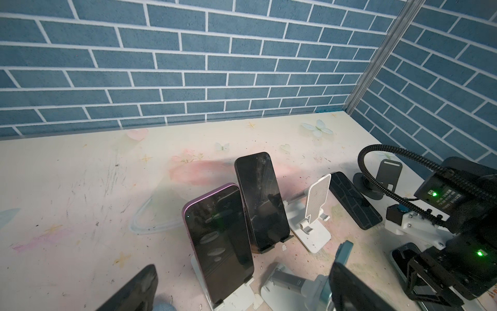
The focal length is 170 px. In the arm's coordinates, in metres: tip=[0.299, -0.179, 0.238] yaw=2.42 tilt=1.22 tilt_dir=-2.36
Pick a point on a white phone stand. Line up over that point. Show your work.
White phone stand: pixel (239, 300)
Going straight down, the gripper lands: below the picture
Gap right in the picture ~ 0.038 m
Gap up in the picture ~ 0.020 m
Picture right, in the arm's axes = (cos(yaw), sin(yaw)) = (cos(2.42), sin(2.42)) = (-0.751, 0.661)
Picture up, in the arm's axes = (-sin(yaw), cos(yaw)) = (-0.661, -0.751)
Move = gap right * picture right + gap up * picture up = 0.038 * (-0.751, 0.661) + 0.020 * (-0.661, -0.751) = (-0.042, 0.010) m
New position = tip + move = (0.299, -0.179) + (-0.042, 0.010) = (0.257, -0.169) m
Length of the move = sqrt((-0.042)**2 + 0.010**2) = 0.043 m
Already lined up (within 0.02 m)? 0.043 >= 0.02, so no
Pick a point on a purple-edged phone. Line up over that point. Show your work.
Purple-edged phone: pixel (213, 214)
Going straight down, the gripper lands: below the picture
Gap right in the picture ~ -0.017 m
Gap up in the picture ~ 0.074 m
Picture right, in the arm's axes = (cos(yaw), sin(yaw)) = (cos(2.42), sin(2.42)) = (-0.751, 0.661)
Picture up, in the arm's axes = (-sin(yaw), cos(yaw)) = (-0.661, -0.751)
Move = gap right * picture right + gap up * picture up = -0.017 * (-0.751, 0.661) + 0.074 * (-0.661, -0.751) = (-0.036, -0.067) m
New position = tip + move = (0.299, -0.179) + (-0.036, -0.067) = (0.263, -0.246) m
Length of the move = sqrt((-0.036)**2 + (-0.067)**2) = 0.076 m
Already lined up (within 0.02 m)? 0.076 >= 0.02, so no
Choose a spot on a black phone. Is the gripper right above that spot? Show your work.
Black phone: pixel (259, 189)
Going straight down, the gripper lands: below the picture
Gap right in the picture ~ 0.058 m
Gap up in the picture ~ 0.154 m
Picture right, in the arm's axes = (cos(yaw), sin(yaw)) = (cos(2.42), sin(2.42)) = (-0.751, 0.661)
Picture up, in the arm's axes = (-sin(yaw), cos(yaw)) = (-0.661, -0.751)
Move = gap right * picture right + gap up * picture up = 0.058 * (-0.751, 0.661) + 0.154 * (-0.661, -0.751) = (-0.145, -0.077) m
New position = tip + move = (0.299, -0.179) + (-0.145, -0.077) = (0.154, -0.256) m
Length of the move = sqrt((-0.145)**2 + (-0.077)**2) = 0.164 m
Lined up (within 0.02 m)? 0.164 >= 0.02, so no
